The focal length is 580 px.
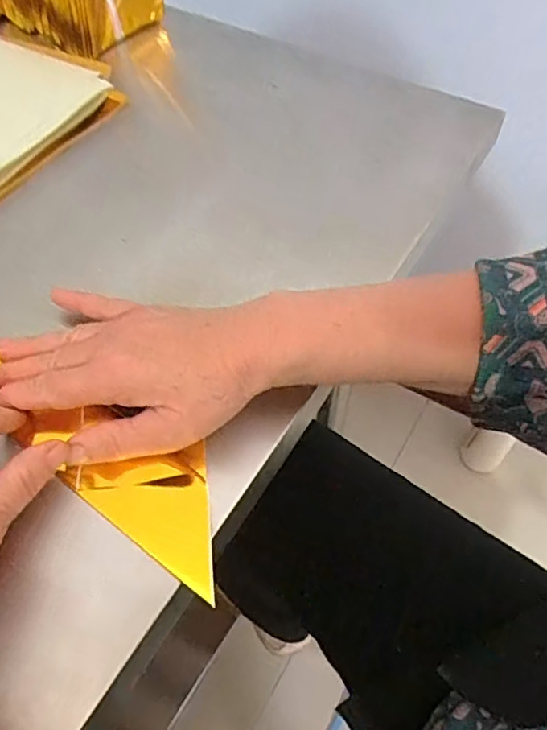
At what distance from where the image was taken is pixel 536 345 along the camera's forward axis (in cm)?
31.3

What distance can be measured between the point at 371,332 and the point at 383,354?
0.046 ft

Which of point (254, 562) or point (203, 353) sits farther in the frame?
point (254, 562)

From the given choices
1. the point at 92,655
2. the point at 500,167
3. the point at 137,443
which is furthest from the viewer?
the point at 500,167

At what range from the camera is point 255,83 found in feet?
1.773

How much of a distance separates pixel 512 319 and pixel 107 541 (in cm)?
24.3

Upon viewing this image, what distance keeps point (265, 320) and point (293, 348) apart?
2.3cm

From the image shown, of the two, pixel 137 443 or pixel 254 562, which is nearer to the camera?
pixel 137 443

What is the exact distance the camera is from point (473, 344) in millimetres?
319

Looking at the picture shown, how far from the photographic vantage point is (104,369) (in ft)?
1.052

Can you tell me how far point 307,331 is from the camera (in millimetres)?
312

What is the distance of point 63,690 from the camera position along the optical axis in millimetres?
257

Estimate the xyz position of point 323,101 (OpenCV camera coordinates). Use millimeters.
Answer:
(44, -228, 534)

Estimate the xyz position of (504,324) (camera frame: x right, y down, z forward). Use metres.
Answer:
(0.123, -0.020, 0.310)

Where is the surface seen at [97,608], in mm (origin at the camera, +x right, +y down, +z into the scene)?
(-87, 121, 281)

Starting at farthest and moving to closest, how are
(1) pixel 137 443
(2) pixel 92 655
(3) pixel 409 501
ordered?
(3) pixel 409 501 → (1) pixel 137 443 → (2) pixel 92 655

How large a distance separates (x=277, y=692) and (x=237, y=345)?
793mm

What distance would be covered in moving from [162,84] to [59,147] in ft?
0.448

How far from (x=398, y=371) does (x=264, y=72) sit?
0.349m

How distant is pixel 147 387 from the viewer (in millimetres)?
310

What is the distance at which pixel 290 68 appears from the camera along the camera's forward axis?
54.8 centimetres

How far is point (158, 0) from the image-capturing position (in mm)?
587

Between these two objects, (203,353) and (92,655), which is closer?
(92,655)
